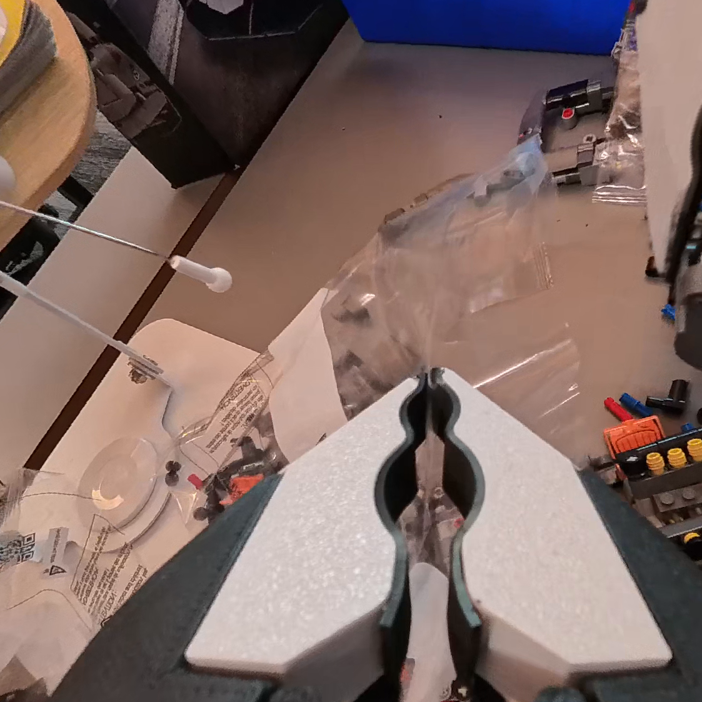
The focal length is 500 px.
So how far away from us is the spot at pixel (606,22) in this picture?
0.324 m

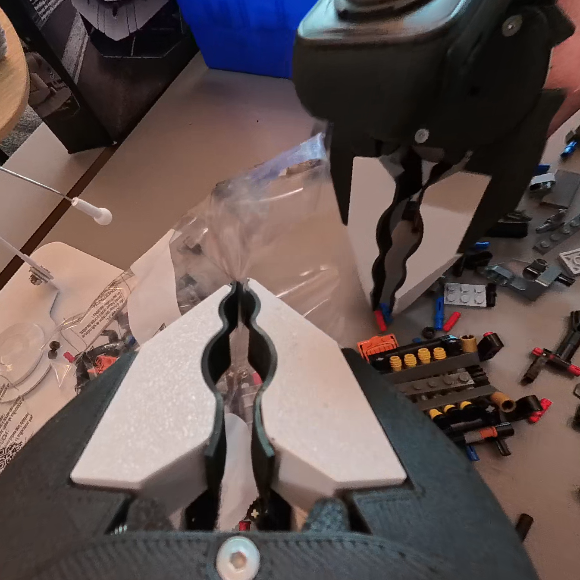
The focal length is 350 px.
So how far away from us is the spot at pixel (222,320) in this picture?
0.105 m

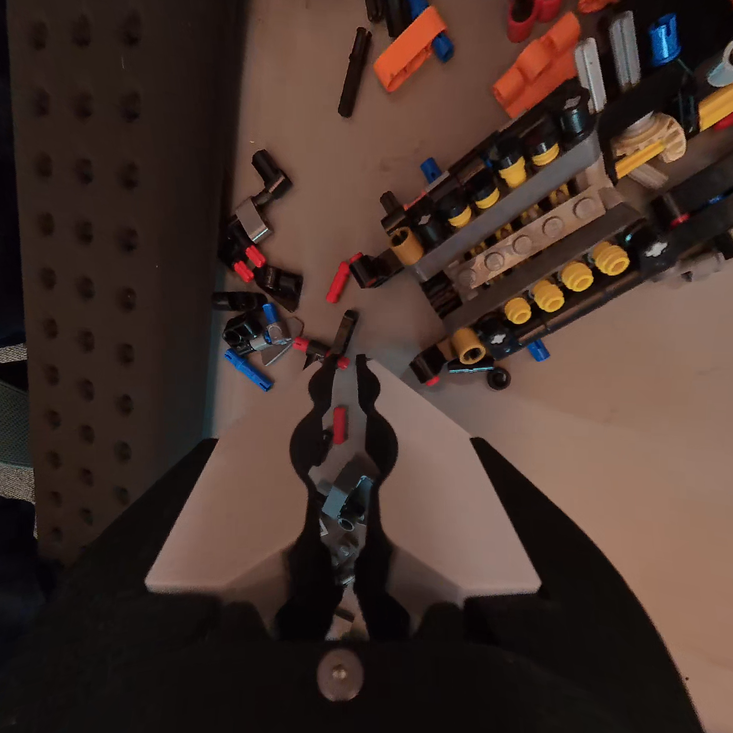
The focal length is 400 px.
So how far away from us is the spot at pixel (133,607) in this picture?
0.055 m

